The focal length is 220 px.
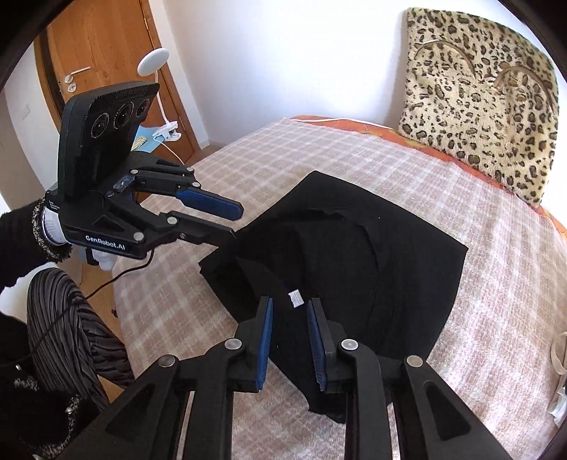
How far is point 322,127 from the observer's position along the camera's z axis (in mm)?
483

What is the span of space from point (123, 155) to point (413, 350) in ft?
0.953

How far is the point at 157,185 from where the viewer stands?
6.48 inches

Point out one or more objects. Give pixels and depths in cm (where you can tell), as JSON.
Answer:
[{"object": "white clip lamp", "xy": [154, 62]}, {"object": "wooden door", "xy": [106, 53]}, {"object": "small white label", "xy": [295, 298], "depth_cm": 18.7}]

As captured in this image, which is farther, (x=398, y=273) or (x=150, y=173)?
(x=398, y=273)

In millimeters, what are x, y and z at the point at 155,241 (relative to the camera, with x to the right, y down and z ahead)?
(-84, -3, 123)

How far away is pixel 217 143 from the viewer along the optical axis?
58.57 inches

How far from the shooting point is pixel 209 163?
47.1cm

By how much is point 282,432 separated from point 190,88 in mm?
1865

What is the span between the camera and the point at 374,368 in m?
0.064

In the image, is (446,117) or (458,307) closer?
(458,307)

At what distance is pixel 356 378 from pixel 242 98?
1.197m

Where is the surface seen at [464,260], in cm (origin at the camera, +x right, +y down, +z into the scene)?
(19.8, 1.6, 18.2)

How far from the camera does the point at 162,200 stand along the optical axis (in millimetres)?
404

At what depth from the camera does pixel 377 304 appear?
6.55 inches

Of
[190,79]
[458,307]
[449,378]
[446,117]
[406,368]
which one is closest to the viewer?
[406,368]

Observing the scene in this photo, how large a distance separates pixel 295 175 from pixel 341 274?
21.1 cm

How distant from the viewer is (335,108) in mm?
604
